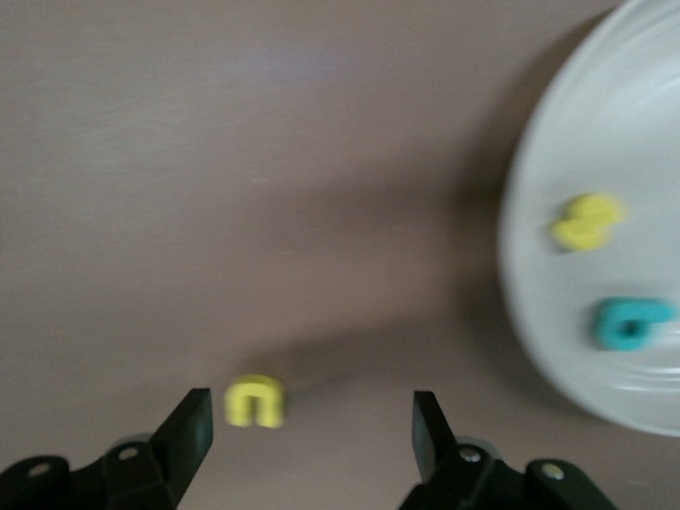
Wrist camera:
The teal b-shaped letter at [629, 323] has a depth from the camera of 0.189 metres.
Of the yellow s-shaped letter at [587, 222] and the small yellow u-shaped letter at [255, 402], the one sitting further away is the small yellow u-shaped letter.
The yellow s-shaped letter at [587, 222] measures 0.028 metres across.
The yellow s-shaped letter at [587, 222] and the small yellow u-shaped letter at [255, 402] are 0.173 metres apart.
